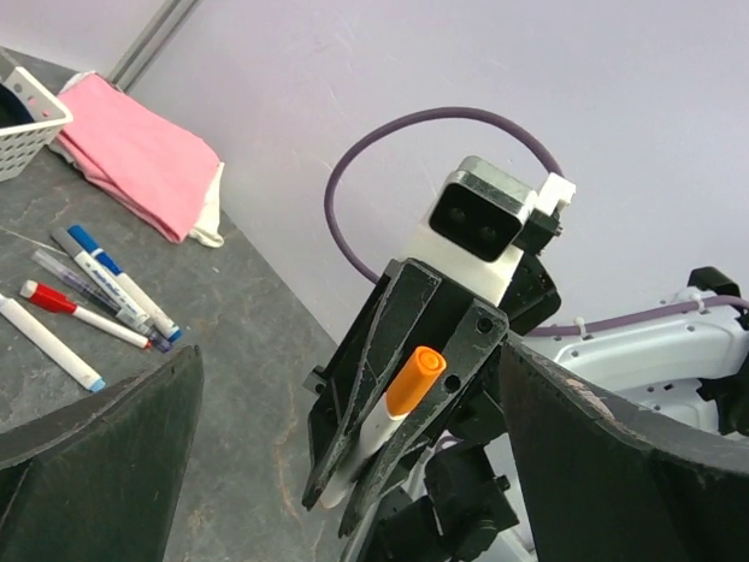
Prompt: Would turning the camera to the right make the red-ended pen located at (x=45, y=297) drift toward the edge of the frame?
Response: yes

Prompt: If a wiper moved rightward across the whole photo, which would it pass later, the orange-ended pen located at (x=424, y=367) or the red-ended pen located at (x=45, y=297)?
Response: the orange-ended pen

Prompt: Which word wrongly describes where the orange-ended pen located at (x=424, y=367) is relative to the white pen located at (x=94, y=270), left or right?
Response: left

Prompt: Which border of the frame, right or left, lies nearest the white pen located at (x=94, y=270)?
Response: left

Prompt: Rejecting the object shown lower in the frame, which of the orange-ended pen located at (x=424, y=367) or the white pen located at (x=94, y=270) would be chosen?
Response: the white pen

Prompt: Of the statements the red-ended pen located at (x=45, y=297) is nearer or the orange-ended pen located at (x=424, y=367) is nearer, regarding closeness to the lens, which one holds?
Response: the orange-ended pen is nearer

